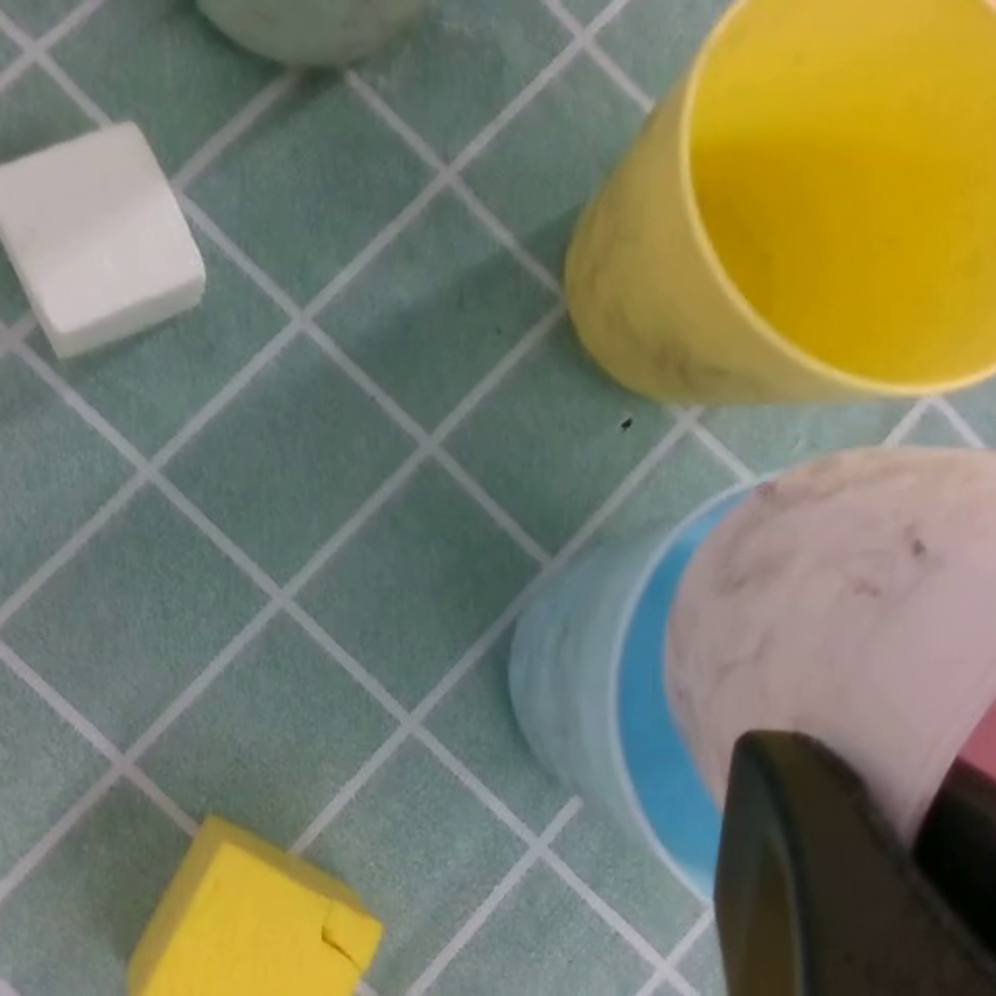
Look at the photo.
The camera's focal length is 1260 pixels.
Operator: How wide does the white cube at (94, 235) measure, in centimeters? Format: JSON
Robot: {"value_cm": 3.5}
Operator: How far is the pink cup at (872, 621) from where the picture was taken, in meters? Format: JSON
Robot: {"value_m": 0.107}
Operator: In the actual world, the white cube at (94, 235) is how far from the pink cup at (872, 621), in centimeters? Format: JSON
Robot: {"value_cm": 18.7}
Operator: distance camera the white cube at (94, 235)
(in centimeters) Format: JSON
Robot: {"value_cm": 25.4}
